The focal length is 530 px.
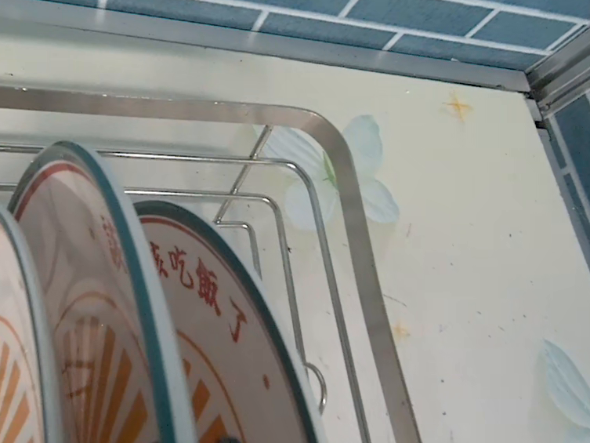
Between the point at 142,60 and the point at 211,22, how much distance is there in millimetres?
85

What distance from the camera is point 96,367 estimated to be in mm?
132

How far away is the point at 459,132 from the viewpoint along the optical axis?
458 millimetres

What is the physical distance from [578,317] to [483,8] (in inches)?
9.18

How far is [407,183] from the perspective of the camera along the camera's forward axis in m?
0.41

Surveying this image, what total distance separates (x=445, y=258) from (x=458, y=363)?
66mm

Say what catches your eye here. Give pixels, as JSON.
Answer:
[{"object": "back plate", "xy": [224, 323]}]

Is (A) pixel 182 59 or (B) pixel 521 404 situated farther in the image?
(B) pixel 521 404

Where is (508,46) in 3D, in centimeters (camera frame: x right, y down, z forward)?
(18.7, -15.2, 51.9)

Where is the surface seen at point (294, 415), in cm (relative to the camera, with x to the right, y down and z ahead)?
(-0.2, 3.9, 12.3)

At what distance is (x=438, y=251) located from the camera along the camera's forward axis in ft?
1.32

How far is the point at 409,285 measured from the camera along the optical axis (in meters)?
0.38

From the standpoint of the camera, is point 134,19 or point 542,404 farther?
point 542,404

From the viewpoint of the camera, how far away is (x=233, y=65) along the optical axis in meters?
0.38

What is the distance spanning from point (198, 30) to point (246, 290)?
0.30 m

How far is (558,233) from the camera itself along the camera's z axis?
1.527 feet

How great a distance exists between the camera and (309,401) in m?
0.12
